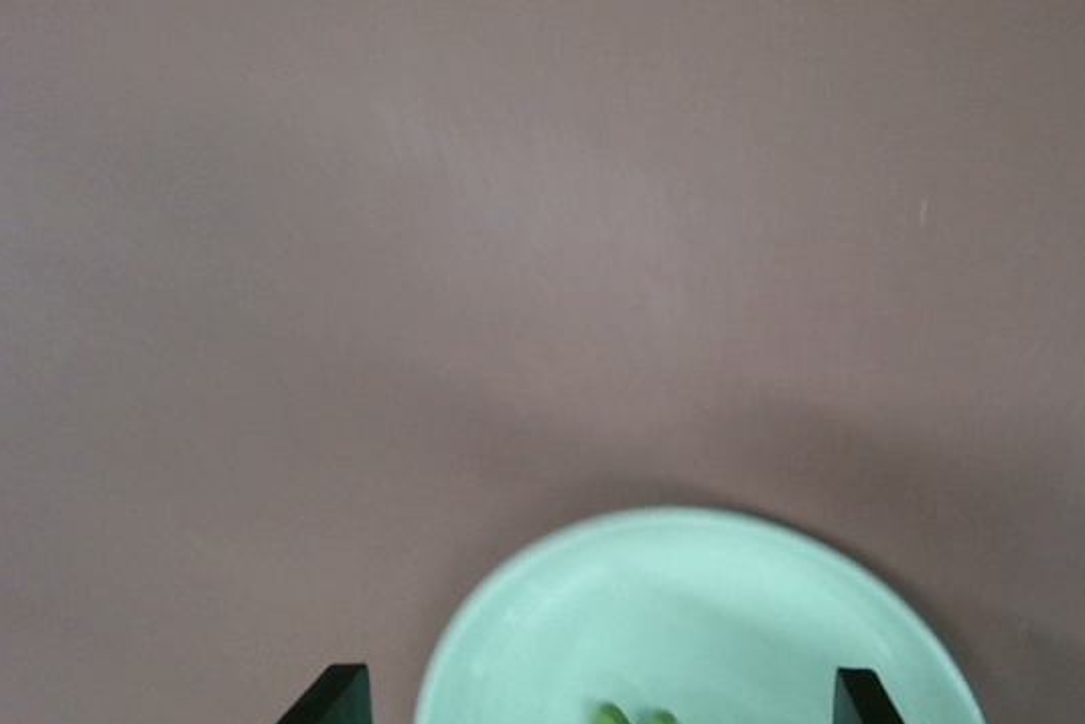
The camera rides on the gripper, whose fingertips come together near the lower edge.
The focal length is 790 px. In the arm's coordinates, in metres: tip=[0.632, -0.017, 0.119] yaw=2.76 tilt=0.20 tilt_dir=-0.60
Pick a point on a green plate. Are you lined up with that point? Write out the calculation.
Green plate: pixel (714, 617)
Going straight down, the gripper lands at: (686, 574)
Error right in the image: about 0.009 m
Error up in the image: about -0.016 m
Image right, in the arm's axes = (cos(yaw), sin(yaw)) = (cos(2.76), sin(2.76)) = (-0.928, 0.372)
Image up, in the arm's axes = (-sin(yaw), cos(yaw)) = (-0.372, -0.928)
Move = error right * image right + error up * image up = 0.009 * (-0.928, 0.372) + (-0.016) * (-0.372, -0.928) = (-0.002, 0.018) m
New position = tip + move = (0.632, -0.017) + (-0.002, 0.018) = (0.630, 0.001) m
Length of the move = sqrt((-0.002)^2 + 0.018^2) = 0.018 m
Lined up (within 0.02 m)? 0.018 < 0.02, so yes
